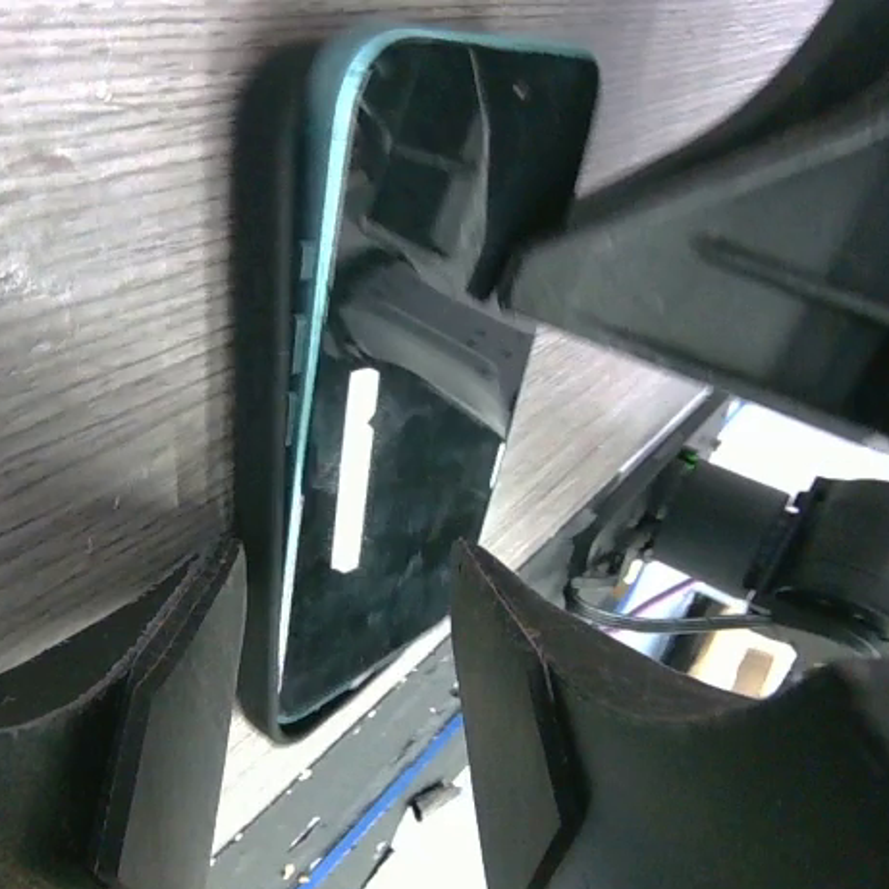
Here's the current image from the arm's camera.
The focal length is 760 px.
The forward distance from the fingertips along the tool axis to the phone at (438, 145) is 0.042 m.
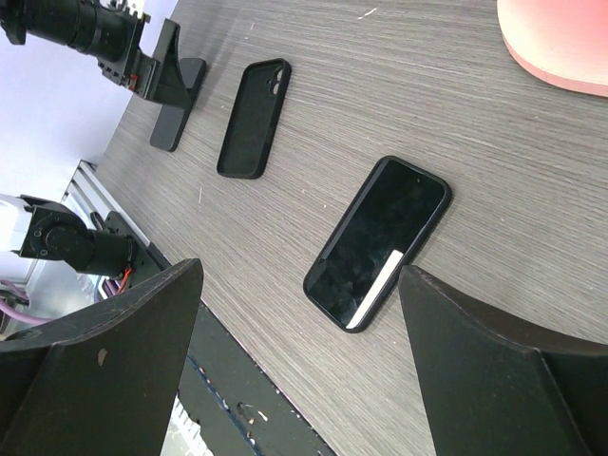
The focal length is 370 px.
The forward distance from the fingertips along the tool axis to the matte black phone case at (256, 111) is 0.320 m.
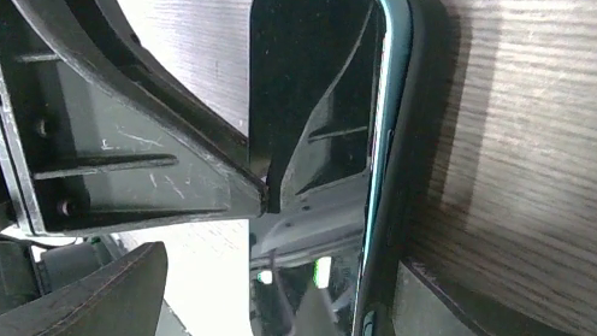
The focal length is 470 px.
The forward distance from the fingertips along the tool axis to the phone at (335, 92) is 0.024 m.
